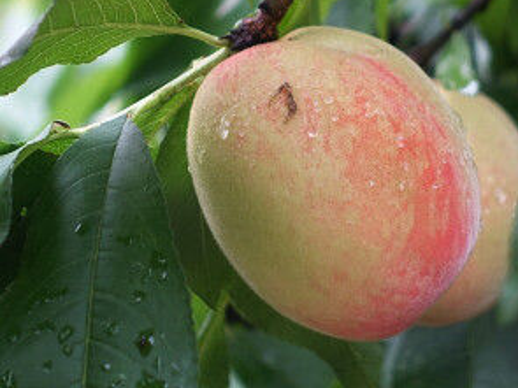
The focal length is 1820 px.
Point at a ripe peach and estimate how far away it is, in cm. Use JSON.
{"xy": [336, 181], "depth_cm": 40.0}
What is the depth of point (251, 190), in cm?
40.0
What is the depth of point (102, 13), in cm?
42.8
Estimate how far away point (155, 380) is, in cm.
38.5
